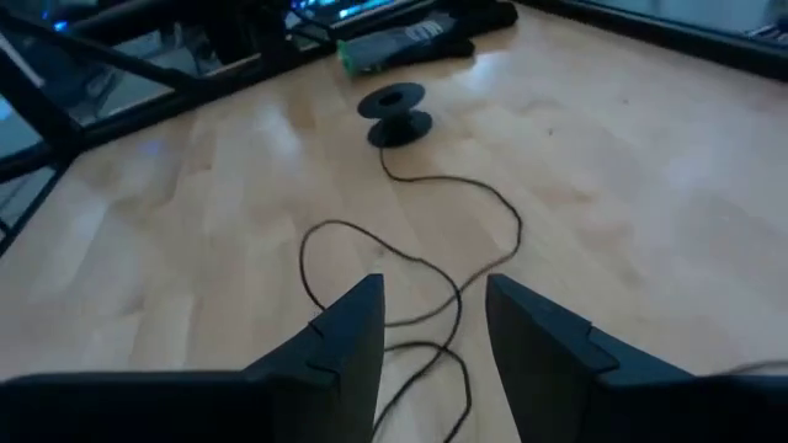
Check whether the end effector's approach axis comes within 50 mm of the disc.
A. Yes B. No
A
Quick one: depth of the disc?
A. 235 mm B. 571 mm C. 366 mm
C
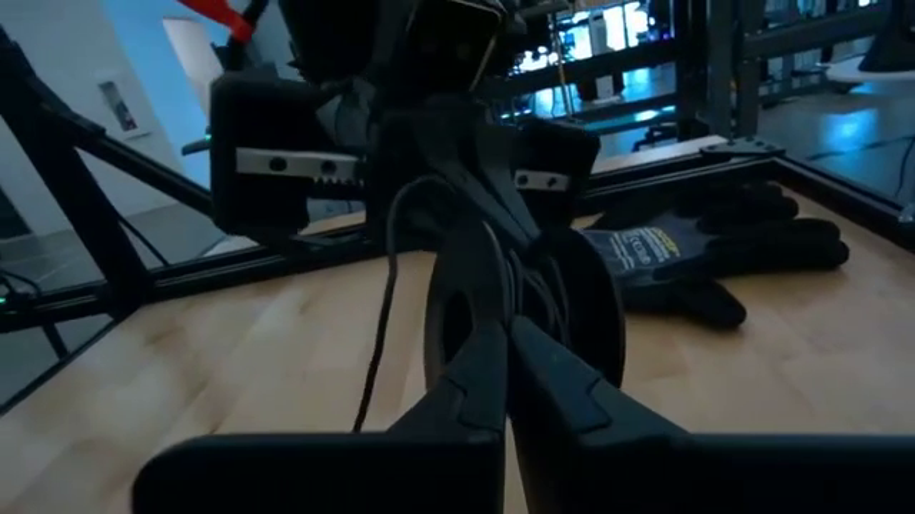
Quick one: depth of the glove seen at (702, 257)?
A. 169 mm B. 323 mm C. 46 mm D. 89 mm
B
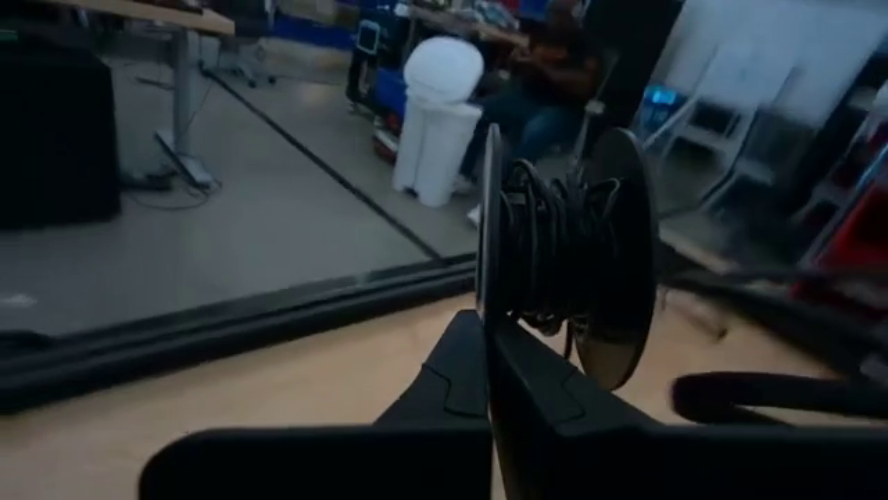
Quick one: depth of the small black two-disc spool seen at (559, 247)?
A. 56 mm B. 113 mm
B
